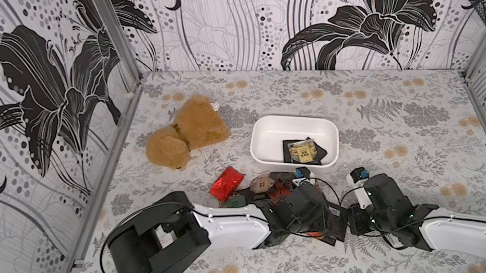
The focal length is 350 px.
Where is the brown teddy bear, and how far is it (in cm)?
(199, 123), 97.1 cm
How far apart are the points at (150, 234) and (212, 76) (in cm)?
80.0
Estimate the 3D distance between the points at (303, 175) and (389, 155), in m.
0.33
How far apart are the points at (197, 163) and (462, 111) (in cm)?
84.9
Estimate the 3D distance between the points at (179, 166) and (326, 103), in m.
0.50
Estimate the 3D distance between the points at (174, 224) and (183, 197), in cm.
4.2
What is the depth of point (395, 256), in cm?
84.4
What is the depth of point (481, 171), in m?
0.99
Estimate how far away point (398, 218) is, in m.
0.70
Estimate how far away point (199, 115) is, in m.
0.97
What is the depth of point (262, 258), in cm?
84.4
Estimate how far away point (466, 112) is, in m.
1.13
